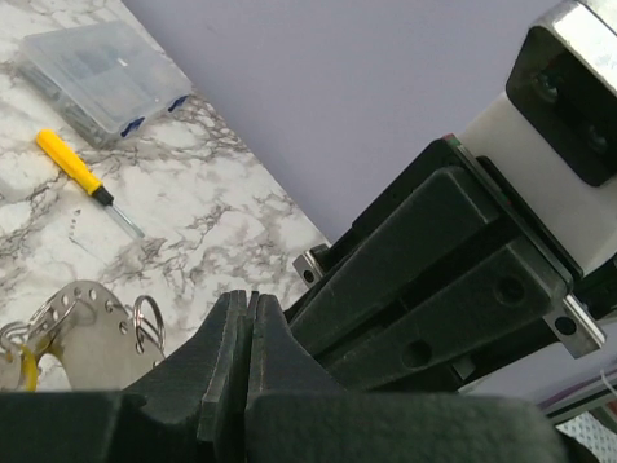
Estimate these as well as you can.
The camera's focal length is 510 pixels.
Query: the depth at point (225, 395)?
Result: ~81 millimetres.
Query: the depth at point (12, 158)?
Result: ~462 millimetres.
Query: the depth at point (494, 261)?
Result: ~146 millimetres.
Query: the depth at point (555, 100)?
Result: ~137 millimetres.
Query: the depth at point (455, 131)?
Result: ~724 millimetres.
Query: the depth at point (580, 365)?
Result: ~759 millimetres.
